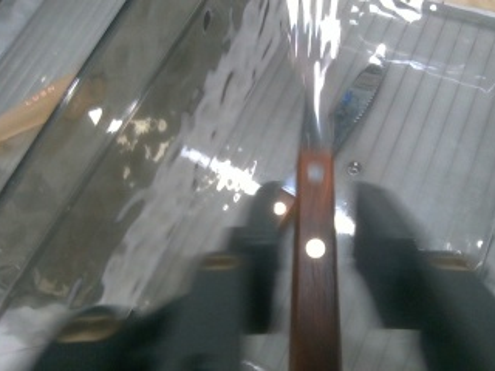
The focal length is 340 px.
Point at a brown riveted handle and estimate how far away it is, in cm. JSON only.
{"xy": [314, 294], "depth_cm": 8.5}
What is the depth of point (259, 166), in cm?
19.0
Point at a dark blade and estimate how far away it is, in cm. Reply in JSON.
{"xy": [356, 96], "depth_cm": 19.9}
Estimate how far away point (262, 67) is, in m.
0.200
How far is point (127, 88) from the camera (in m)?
0.149
